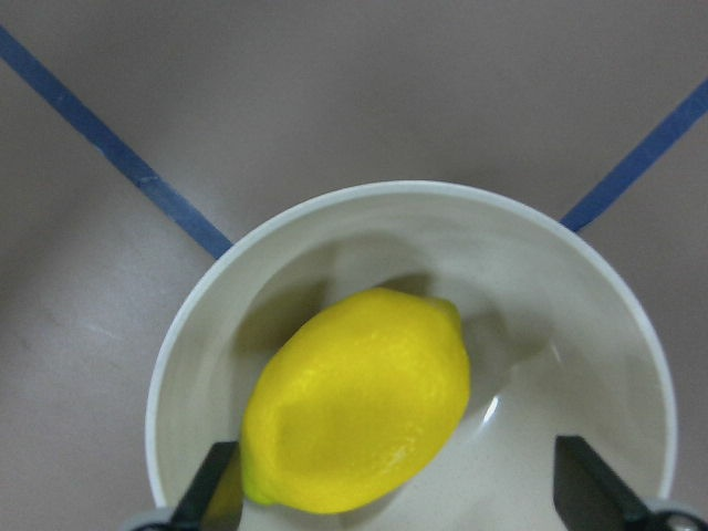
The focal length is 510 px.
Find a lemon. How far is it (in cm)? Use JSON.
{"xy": [356, 403], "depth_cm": 16.4}
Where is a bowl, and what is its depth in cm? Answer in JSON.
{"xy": [531, 282], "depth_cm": 18.1}
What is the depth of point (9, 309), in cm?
22.7
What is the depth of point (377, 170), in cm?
21.6
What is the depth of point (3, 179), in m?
0.222
